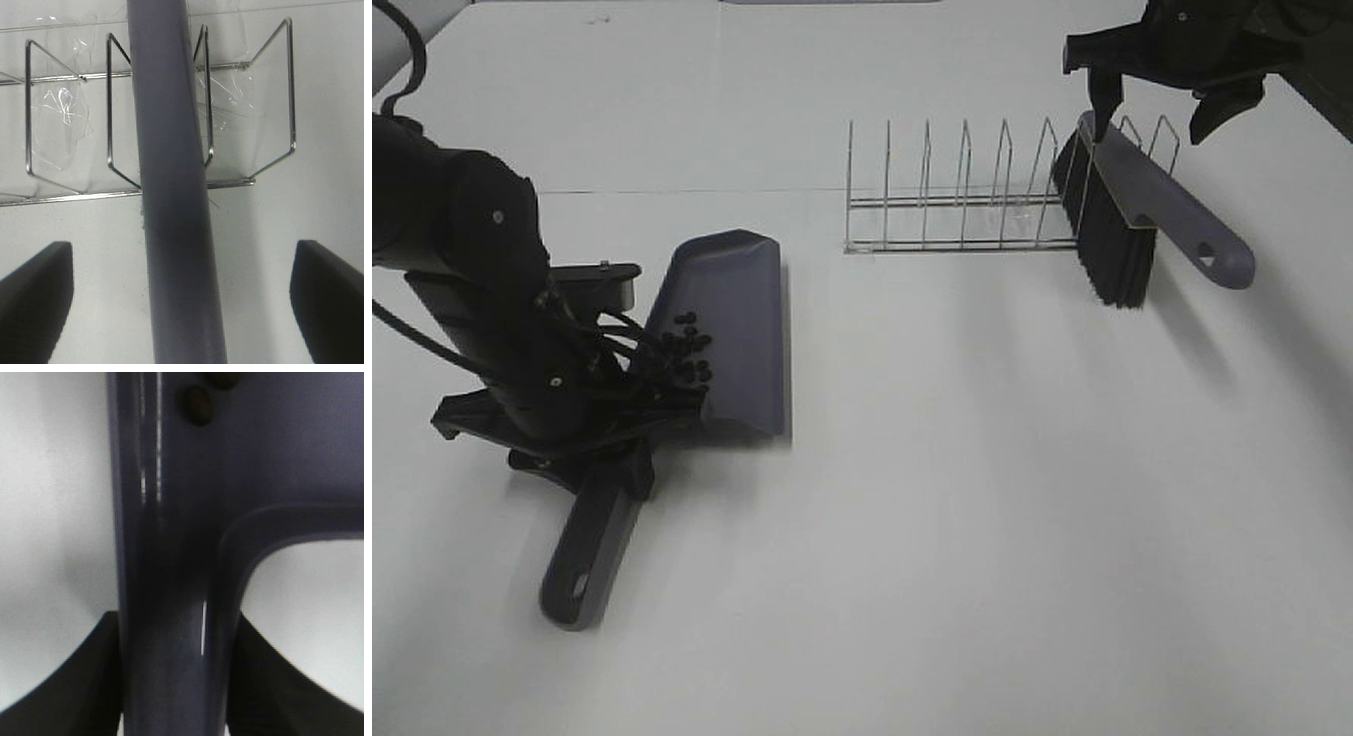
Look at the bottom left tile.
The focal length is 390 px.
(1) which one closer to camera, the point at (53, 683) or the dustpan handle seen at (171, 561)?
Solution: the point at (53, 683)
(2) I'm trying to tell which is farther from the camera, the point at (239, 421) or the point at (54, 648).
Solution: the point at (54, 648)
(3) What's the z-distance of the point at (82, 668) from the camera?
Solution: 8.5 centimeters
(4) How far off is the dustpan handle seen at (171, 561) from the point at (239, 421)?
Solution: 4.5 centimeters
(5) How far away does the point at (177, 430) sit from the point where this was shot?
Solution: 10.4 centimeters
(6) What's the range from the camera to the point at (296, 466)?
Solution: 11.4 centimeters
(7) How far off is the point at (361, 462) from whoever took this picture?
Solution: 11.6 centimeters
